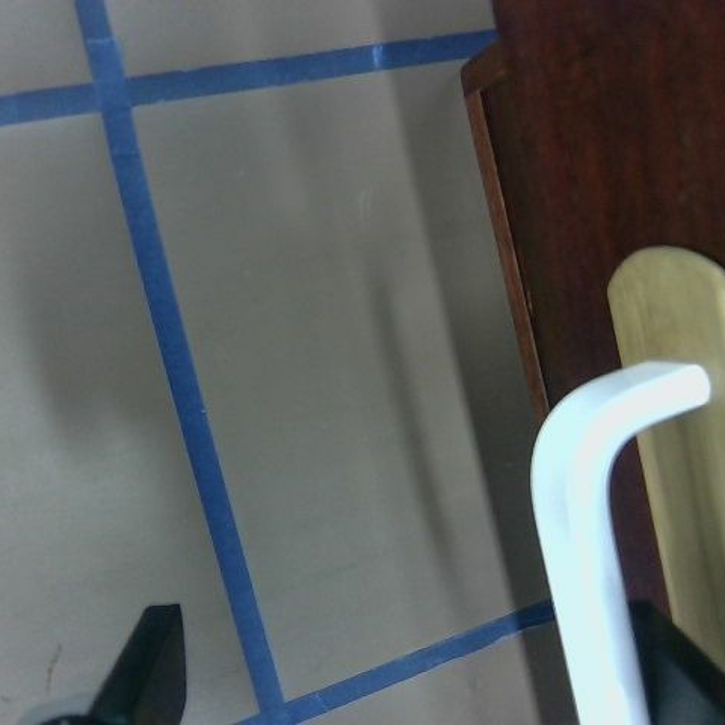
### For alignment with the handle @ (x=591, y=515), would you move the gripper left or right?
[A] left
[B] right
B

